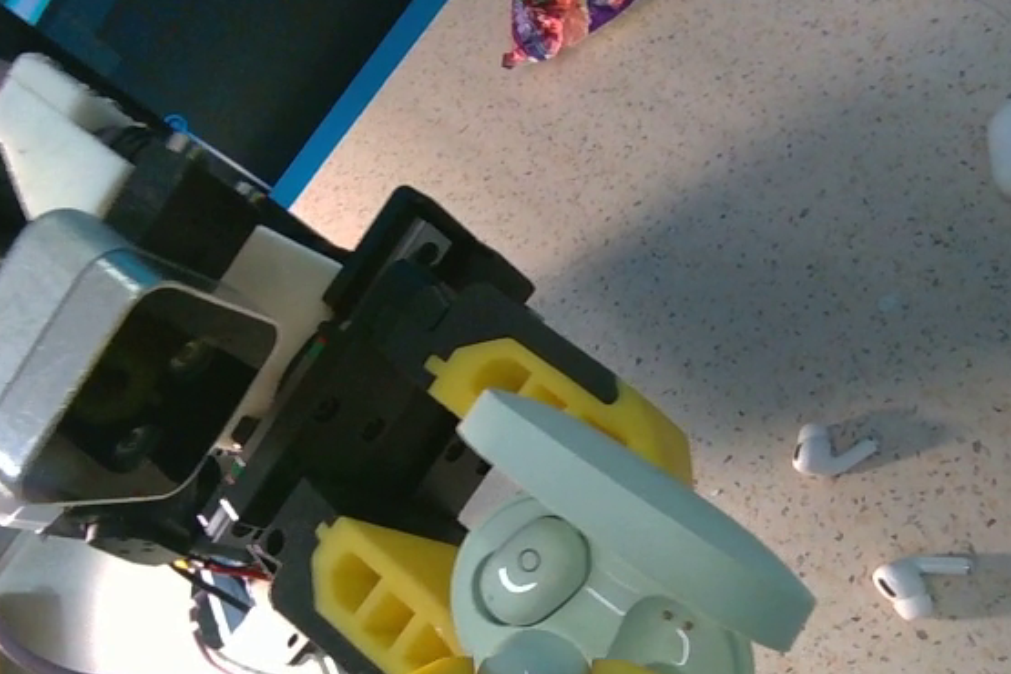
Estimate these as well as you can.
In a camera coordinate system whose z axis points into the scene, would the white earbud located at 816,458 sit at a lower z than the lid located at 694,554?
Answer: no
If an editor dragged the two together until they overlapped, respecting occlusion by depth, which of the lid or the white earbud located at 816,458 would stay fully visible?
Answer: the lid
Which vertical edge of the picture, right or left, is furthest from the lid?
Answer: left
Say someone nudges the lid straight away from the middle of the picture. Would it slide left or right?
Answer: right
